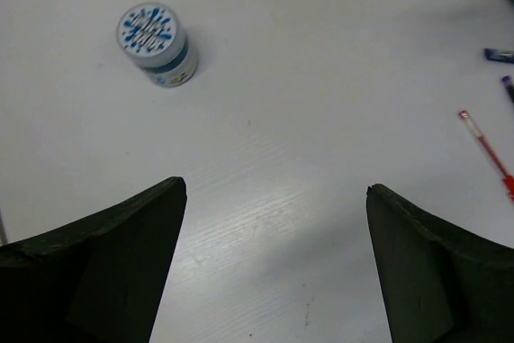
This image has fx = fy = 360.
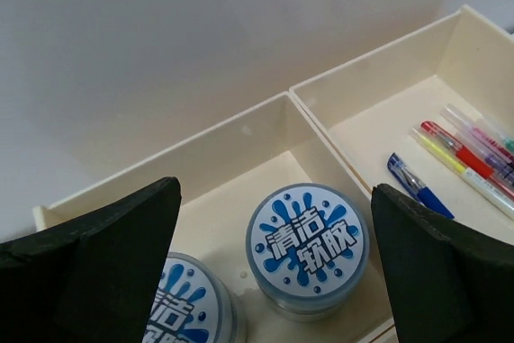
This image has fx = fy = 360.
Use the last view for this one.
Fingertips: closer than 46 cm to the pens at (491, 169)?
yes

